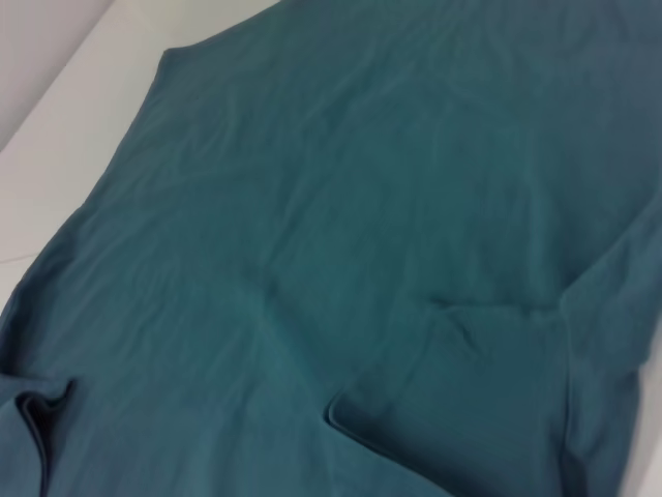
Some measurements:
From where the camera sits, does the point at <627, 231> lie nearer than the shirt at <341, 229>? Yes
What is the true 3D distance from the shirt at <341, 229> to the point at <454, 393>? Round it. 0.14 meters
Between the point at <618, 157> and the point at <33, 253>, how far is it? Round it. Best guess: 0.51 meters.
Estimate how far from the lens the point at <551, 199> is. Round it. Roughly 0.30 meters from the viewpoint.
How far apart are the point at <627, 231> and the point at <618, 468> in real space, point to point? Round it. Estimated: 0.10 meters.
